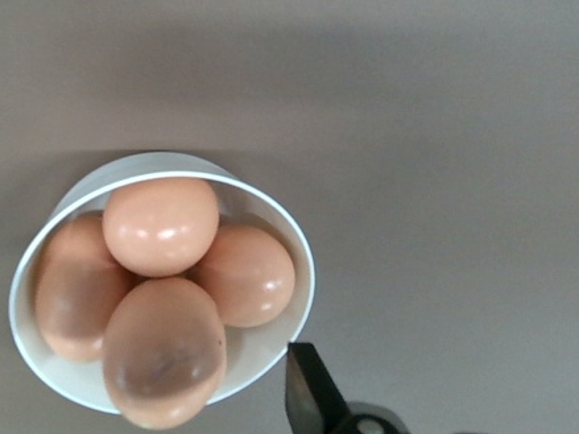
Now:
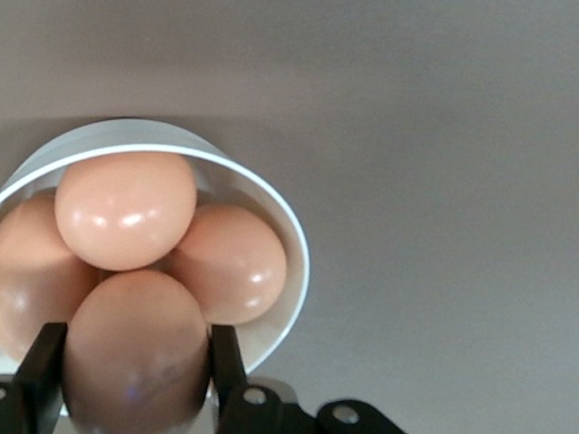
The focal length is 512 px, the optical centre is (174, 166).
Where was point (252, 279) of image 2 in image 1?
[266, 286]
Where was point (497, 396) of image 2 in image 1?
[495, 413]
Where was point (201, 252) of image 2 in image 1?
[222, 263]
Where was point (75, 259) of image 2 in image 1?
[117, 267]
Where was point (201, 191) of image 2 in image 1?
[221, 214]
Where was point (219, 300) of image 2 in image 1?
[238, 303]
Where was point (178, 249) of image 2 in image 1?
[203, 261]
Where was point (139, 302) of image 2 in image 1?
[173, 301]
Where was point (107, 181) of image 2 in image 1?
[147, 201]
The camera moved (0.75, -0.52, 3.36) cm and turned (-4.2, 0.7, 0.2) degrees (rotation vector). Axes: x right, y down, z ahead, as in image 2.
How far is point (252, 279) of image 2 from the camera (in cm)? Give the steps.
In image 1: (266, 286)
Lens distortion: small
With the camera's turn undone = (266, 286) rotated by (4.2, -0.7, -0.2) degrees = (259, 246)
Shift in y = 246 - 279 = -33 px
Pixels from centre = 246 - 166 = 80 px
Depth = (focal length * move down - pixels from centre * move ahead) / shift = (512 * (-0.52) - 80 * 3.36) / (-33) = (-266.24 - 268.8) / (-33) = -535.04 / (-33) = 16.2 cm
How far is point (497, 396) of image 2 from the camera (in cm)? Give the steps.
In image 1: (495, 413)
Lens distortion: small
With the camera's turn undone = (495, 413) rotated by (4.2, -0.7, -0.2) degrees = (477, 366)
Shift in y = 366 - 396 = -30 px
Pixels from centre = 366 - 166 = 200 px
Depth = (focal length * move down - pixels from centre * move ahead) / shift = (512 * (-0.52) - 200 * 3.36) / (-30) = (-266.24 - 672) / (-30) = -938.24 / (-30) = 31.3 cm
